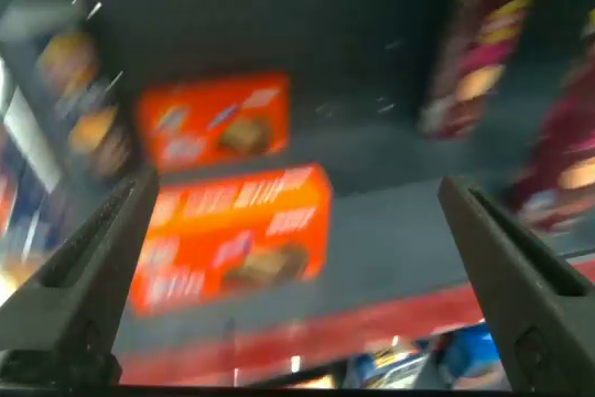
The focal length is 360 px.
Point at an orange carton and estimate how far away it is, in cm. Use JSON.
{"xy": [209, 121], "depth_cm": 44.4}
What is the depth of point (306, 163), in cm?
47.2
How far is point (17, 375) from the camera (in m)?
0.06
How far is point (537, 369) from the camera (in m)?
0.08
